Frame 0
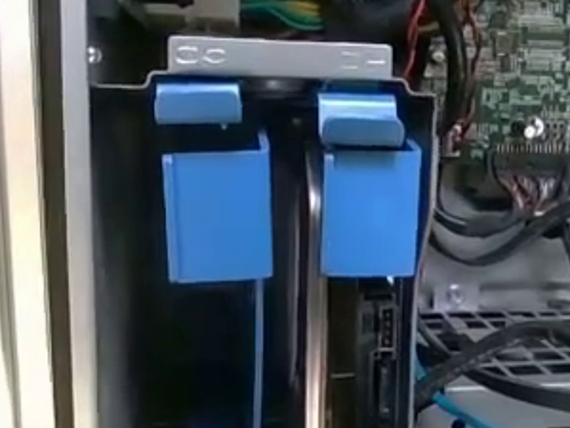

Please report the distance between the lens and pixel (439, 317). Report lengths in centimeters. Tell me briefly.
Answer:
Along the camera's viewing axis, pixel (439, 317) is 29.0 centimeters out.
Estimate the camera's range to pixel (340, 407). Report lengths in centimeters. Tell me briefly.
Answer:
From the lens, pixel (340, 407) is about 16.1 centimeters away.
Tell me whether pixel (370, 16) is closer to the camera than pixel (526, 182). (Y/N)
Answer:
Y
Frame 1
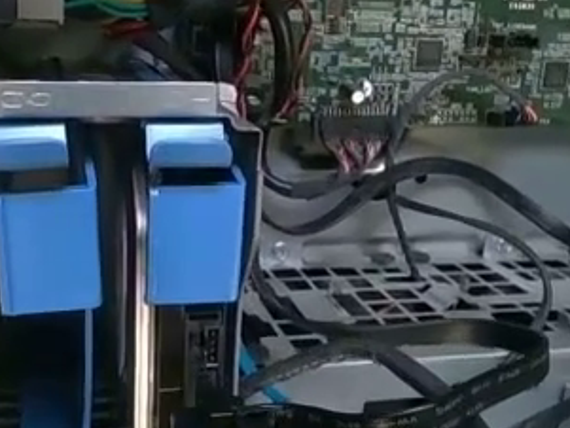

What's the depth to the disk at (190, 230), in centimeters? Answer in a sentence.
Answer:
The range from the camera to the disk at (190, 230) is 14.9 centimeters.
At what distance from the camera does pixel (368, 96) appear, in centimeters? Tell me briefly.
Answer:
The depth of pixel (368, 96) is 31.2 centimeters.
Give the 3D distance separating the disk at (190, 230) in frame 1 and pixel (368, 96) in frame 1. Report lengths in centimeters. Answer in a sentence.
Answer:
The segment joining the disk at (190, 230) in frame 1 and pixel (368, 96) in frame 1 has a length of 17.8 centimeters.
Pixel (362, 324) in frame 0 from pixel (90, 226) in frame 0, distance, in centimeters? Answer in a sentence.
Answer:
Between pixel (362, 324) in frame 0 and pixel (90, 226) in frame 0, the distance is 5.9 centimeters.
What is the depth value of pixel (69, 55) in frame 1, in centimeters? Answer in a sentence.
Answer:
From the lens, pixel (69, 55) in frame 1 is about 25.3 centimeters away.
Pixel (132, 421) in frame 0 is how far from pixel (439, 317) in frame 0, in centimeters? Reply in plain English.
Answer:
Straight-line distance, pixel (439, 317) in frame 0 to pixel (132, 421) in frame 0: 12.5 centimeters.
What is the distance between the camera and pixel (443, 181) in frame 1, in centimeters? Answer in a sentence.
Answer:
From the look of it, pixel (443, 181) in frame 1 is 34.9 centimeters from the camera.
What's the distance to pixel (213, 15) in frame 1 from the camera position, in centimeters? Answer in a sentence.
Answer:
The camera is separated from pixel (213, 15) in frame 1 by 23.0 centimeters.
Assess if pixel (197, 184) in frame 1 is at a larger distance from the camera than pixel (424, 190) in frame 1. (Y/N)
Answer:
N
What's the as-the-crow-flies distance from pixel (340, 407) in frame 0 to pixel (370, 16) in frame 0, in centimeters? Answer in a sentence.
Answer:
In the real scene, pixel (340, 407) in frame 0 and pixel (370, 16) in frame 0 are separated by 12.5 centimeters, point to point.
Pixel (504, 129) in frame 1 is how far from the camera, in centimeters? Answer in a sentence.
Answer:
The camera is separated from pixel (504, 129) in frame 1 by 34.9 centimeters.
